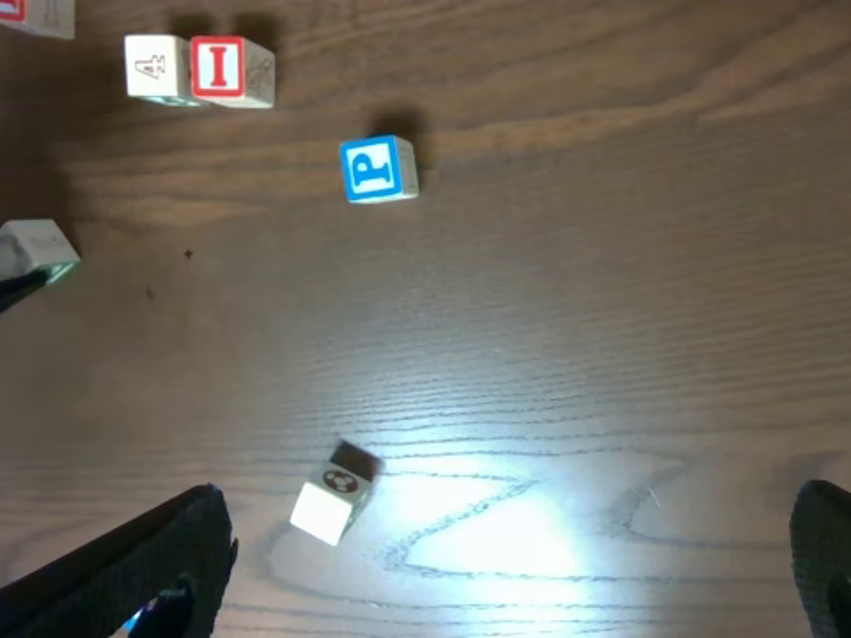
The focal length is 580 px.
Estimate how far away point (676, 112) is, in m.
0.290
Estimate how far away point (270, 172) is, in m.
0.330
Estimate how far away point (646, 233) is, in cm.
30.2
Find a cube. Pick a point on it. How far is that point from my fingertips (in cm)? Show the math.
Where the fingertips would meet: pixel (500, 527), depth ≈ 9.5 cm
Cube: pixel (378, 158), depth ≈ 28.7 cm
Forward = object depth - fingertip depth = 28.7 - 9.5 = 19.2 cm
Right of the fingertips ≈ -6.1 cm
Down from the fingertips ≈ -11.3 cm
Straight-line distance = sqrt(forward^2 + right^2 + down^2) = sqrt(19.2^2 + (-6.1)^2 + (-11.3)^2) = 23.1 cm
